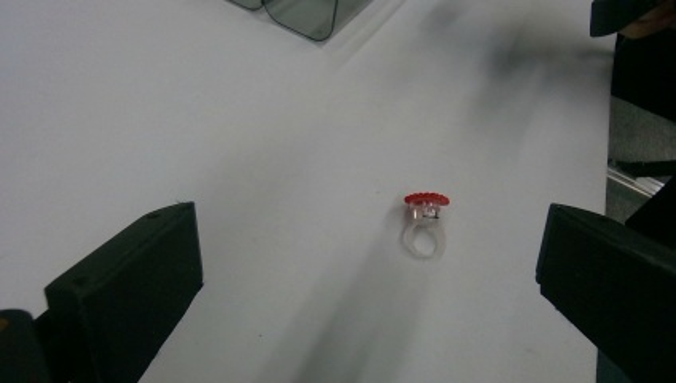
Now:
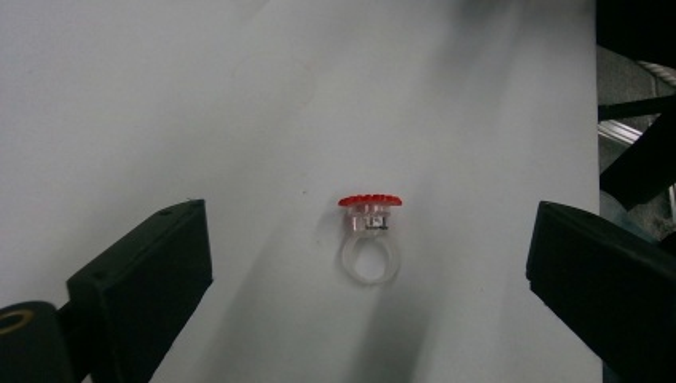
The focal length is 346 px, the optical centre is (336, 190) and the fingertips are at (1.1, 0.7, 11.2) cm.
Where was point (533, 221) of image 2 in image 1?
[544, 223]
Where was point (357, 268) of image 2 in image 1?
[415, 246]
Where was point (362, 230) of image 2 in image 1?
[420, 218]
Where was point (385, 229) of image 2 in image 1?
[436, 218]
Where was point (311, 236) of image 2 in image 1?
[381, 223]
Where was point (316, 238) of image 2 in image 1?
[385, 224]
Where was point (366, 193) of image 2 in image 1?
[425, 191]
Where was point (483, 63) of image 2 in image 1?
[511, 109]
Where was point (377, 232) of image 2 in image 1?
[431, 220]
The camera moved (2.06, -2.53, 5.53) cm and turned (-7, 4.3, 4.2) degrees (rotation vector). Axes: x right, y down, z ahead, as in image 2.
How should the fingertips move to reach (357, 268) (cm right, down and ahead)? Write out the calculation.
Match in image 1: (415, 246)
Lens distortion: small
Without the rotation = (415, 246) rotated by (7, -4.3, -4.2) degrees = (390, 198)
Shift in y = 198 - 268 = -70 px
Pixels from centre = 198 - 190 = 8 px
Depth = (focal length × move down - pixels from centre × move ahead) / shift = (346 × (-2.53) - 8 × 5.53) / (-70) = (-875.38 - 44.24) / (-70) = -919.62 / (-70) = 13.1 cm
Right of the camera = (x - centre x) × depth / focal length = (357 - 336) × 13.1 / 346 = 0.8 cm
Down from the camera = (y - centre y) × depth / focal length = (268 - 190) × 13.1 / 346 = 3.0 cm
Offset = (right, down, depth) - fingertips = (0.8, 3.0, 13.1) - (1.1, 0.7, 11.2) = (-0.3, 2.3, 1.9) cm
Between the fingers? no
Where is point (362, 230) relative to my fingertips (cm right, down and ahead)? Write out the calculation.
Match in image 1: (420, 218)
Lens distortion: small
Without the rotation = (420, 218) rotated by (7, -4.3, -4.2) degrees = (393, 170)
Shift in y = 170 - 230 = -60 px
Pixels from centre = 170 - 190 = -20 px
Depth = (focal length × move down - pixels from centre × move ahead) / shift = (346 × (-2.53) - (-20) × 5.53) / (-60) = (-875.38 - (-110.6)) / (-60) = -764.78 / (-60) = 12.7 cm
Right of the camera = (x - centre x) × depth / focal length = (362 - 336) × 12.7 / 346 = 1.0 cm
Down from the camera = (y - centre y) × depth / focal length = (230 - 190) × 12.7 / 346 = 1.5 cm
Offset = (right, down, depth) - fingertips = (1.0, 1.5, 12.7) - (1.1, 0.7, 11.2) = (-0.1, 0.8, 1.5) cm
Between the fingers? maybe
